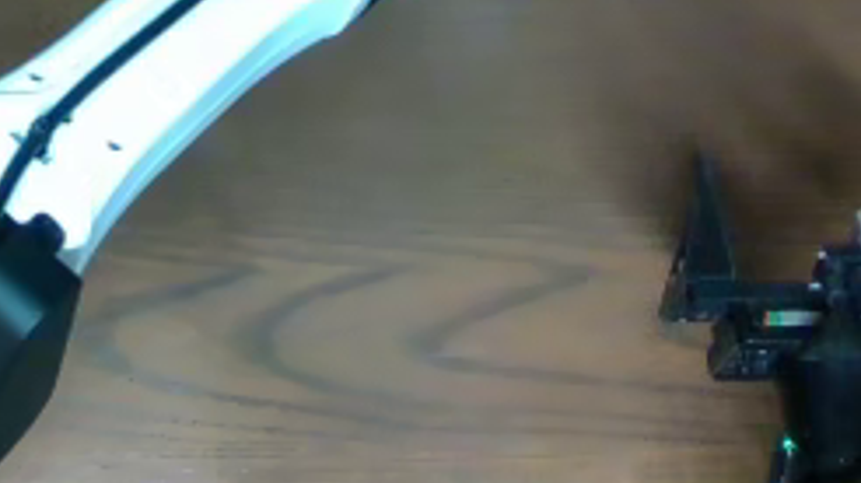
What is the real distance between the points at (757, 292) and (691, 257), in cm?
3.2
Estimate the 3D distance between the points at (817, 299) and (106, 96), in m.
0.37
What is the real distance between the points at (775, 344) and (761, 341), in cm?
1.0
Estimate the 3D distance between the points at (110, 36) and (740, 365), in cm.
38.4
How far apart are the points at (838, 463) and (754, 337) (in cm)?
6.1
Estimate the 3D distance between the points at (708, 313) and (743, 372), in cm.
3.9
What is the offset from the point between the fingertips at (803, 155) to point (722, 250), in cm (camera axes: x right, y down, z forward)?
-5.4, 4.0, -4.7
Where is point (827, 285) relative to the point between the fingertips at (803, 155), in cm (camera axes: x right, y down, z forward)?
-1.3, 5.3, -6.3
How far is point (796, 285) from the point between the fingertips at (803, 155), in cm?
8.6
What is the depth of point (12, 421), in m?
0.50
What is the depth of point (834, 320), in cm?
69.3
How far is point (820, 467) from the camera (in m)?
0.68
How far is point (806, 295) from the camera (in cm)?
69.8
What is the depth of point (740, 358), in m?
0.72
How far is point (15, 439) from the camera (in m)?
0.53
